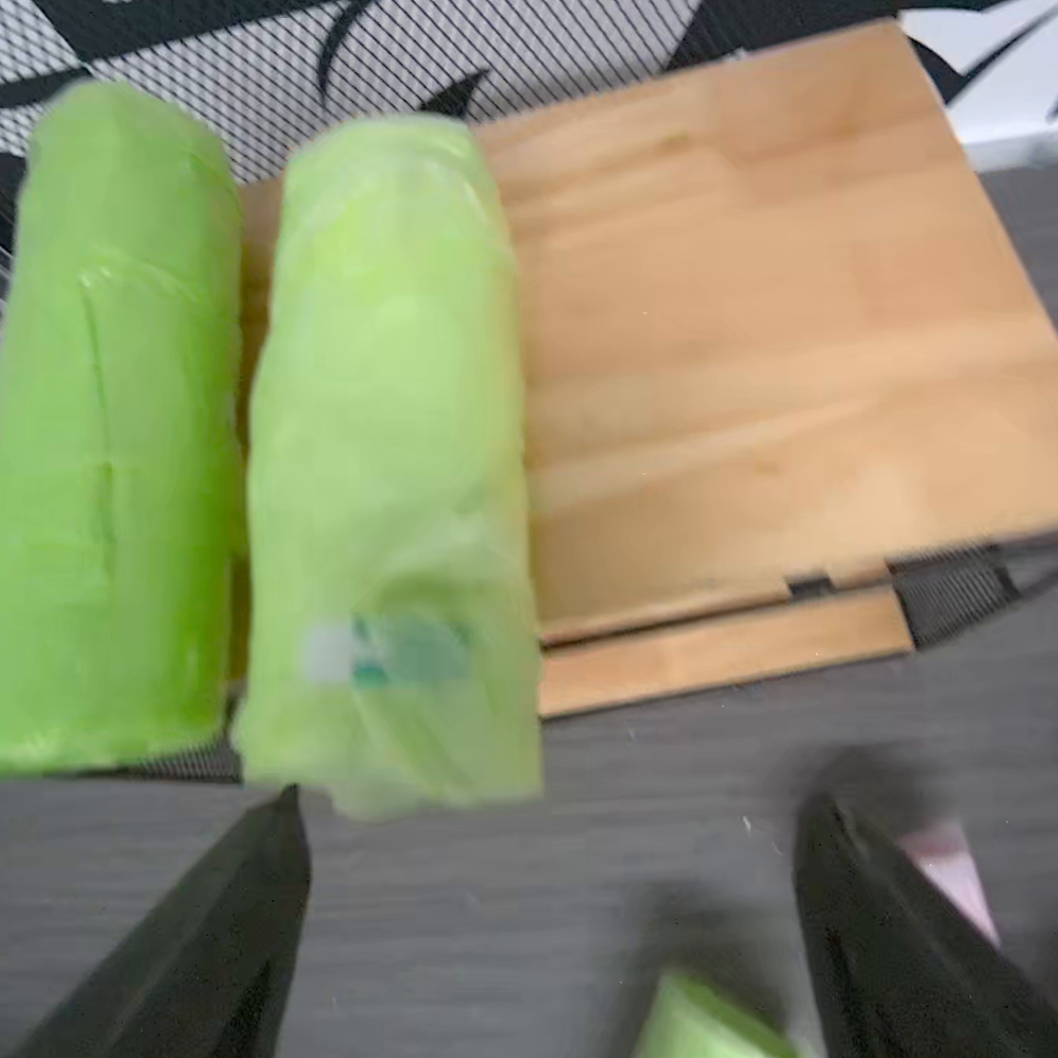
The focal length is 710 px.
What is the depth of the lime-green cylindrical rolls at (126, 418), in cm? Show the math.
Physical size ≈ 14.9 cm
Endpoints: (69, 769), (178, 107)
Size in the image = √((178 − 69)² + (769 − 107)²) = 671 px
Depth = focal length × physical size ÷ size in the image = 710 × 14.9 ÷ 671 = 15.8 cm
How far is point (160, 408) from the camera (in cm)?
15.3
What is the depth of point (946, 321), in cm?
17.7
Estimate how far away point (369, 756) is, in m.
0.120
